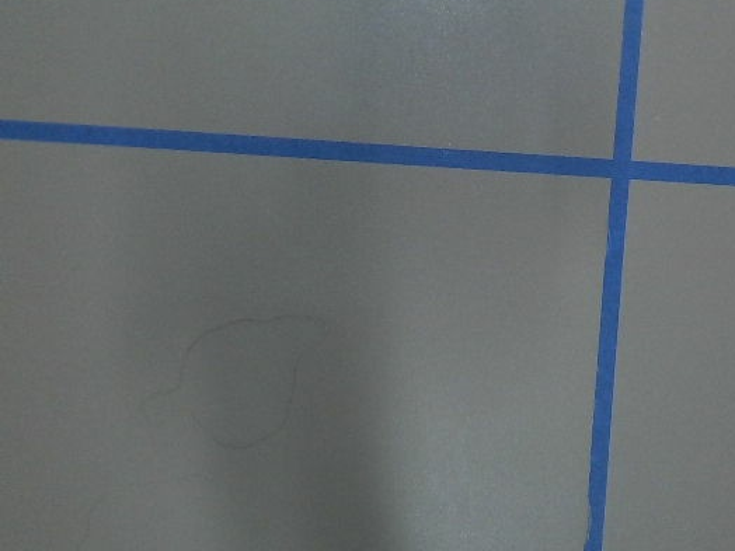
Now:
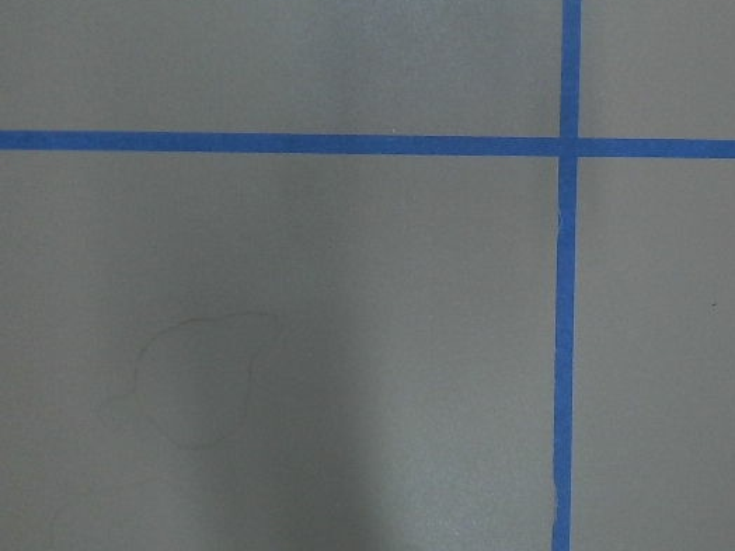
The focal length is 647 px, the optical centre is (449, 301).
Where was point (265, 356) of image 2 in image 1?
[310, 361]
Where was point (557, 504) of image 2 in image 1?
[590, 521]
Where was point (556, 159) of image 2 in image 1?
[608, 180]
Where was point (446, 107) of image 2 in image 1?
[502, 123]
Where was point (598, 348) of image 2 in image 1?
[639, 369]
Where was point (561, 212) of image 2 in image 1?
[610, 233]
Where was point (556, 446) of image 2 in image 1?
[592, 464]
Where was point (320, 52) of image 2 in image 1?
[381, 63]
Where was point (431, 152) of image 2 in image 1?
[485, 167]
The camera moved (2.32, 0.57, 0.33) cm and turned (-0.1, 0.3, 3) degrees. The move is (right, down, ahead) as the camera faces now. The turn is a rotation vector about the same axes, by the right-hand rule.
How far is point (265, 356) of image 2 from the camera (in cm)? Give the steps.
Same point in image 1: (310, 361)
Lens distortion: small
Corrected for the turn = (310, 361) rotated by (0.1, -0.3, -3) degrees = (310, 367)
Disparity in x = 310 - 265 = 45 px
Pixels from centre = 310 - 449 = -139 px
Depth = (focal length * move right - pixels from centre * move ahead) / disparity = (647 * 2.32 - (-139) * 0.33) / 45 = (1501.04 - (-45.87)) / 45 = 1546.91 / 45 = 34.4 cm
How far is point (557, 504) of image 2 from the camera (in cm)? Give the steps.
Same point in image 1: (590, 521)
Lens distortion: small
Corrected for the turn = (590, 521) rotated by (0.1, -0.3, -3) degrees = (598, 512)
Disparity in x = 598 - 557 = 41 px
Pixels from centre = 598 - 449 = 149 px
Depth = (focal length * move right - pixels from centre * move ahead) / disparity = (647 * 2.32 - 149 * 0.33) / 41 = (1501.04 - 49.17) / 41 = 1451.87 / 41 = 35.4 cm
